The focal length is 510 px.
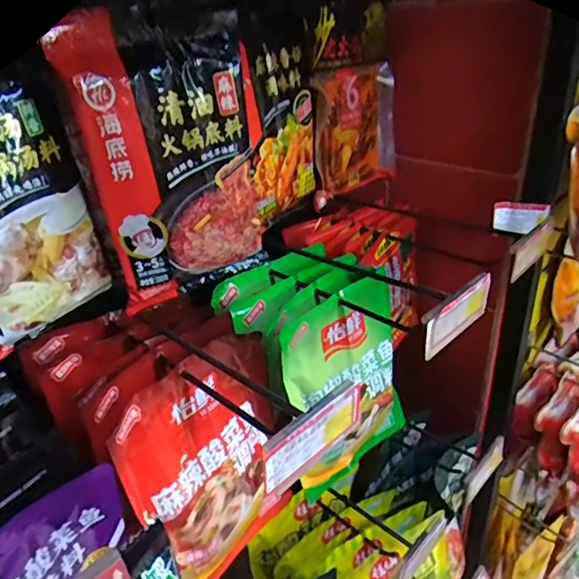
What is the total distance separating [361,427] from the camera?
2.045 feet

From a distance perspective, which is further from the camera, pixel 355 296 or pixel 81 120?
pixel 355 296

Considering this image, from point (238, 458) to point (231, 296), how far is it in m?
0.18

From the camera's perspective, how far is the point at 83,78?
361 mm

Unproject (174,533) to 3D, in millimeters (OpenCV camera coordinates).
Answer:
(-108, 229, 480)

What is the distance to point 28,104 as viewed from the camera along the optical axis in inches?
14.75

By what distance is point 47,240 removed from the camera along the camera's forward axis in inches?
15.82

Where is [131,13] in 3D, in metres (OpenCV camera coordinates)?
(-0.116, -0.202, 0.374)

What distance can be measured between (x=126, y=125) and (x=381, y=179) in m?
0.45

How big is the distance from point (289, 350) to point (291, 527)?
345mm

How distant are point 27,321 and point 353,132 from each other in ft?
1.45

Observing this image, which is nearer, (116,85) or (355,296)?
(116,85)

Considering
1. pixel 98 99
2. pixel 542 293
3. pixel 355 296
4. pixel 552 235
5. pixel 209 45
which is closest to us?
pixel 98 99

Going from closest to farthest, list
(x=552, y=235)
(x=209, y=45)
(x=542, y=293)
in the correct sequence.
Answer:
(x=209, y=45), (x=552, y=235), (x=542, y=293)

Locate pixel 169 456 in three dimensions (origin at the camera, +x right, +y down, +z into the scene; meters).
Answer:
(-0.107, 0.149, 0.457)

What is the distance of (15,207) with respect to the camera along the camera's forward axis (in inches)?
14.87

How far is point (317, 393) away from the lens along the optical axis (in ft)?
1.86

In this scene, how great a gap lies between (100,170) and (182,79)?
97 millimetres

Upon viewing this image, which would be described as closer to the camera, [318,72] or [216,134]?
[216,134]

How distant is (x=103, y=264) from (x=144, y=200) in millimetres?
75

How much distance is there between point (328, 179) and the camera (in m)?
0.64

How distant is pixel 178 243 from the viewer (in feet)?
1.47

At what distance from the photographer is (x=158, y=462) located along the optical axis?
17.55 inches
